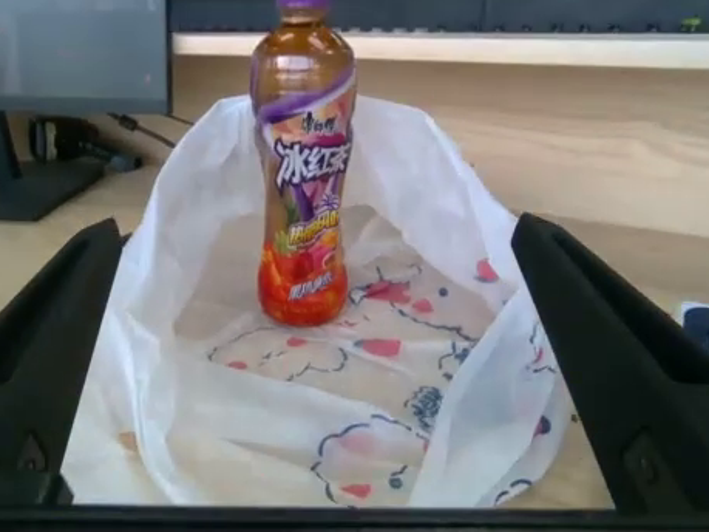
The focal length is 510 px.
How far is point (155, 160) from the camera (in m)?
0.719
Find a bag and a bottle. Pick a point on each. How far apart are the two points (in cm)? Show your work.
Bag: at (397, 407), depth ≈ 29.4 cm
Bottle: at (301, 57), depth ≈ 28.2 cm
Offset in the image plane ≈ 20.5 cm
Depth offset = 29.4 - 28.2 = 1.2 cm
Straight-line distance = √(offset in the image plane² + depth offset²) = √(20.5² + 1.2²) = 20.5 cm
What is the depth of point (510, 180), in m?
0.531
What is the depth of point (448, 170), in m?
0.371
